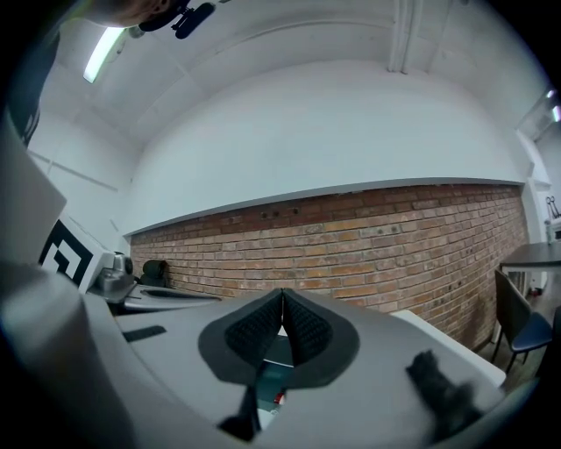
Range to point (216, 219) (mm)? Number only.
916

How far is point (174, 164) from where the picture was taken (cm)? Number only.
103.5

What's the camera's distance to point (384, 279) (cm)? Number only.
55.9

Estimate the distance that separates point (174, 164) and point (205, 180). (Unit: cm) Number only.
62.2

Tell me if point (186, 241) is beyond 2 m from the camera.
no

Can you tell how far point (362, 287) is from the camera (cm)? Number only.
58.4

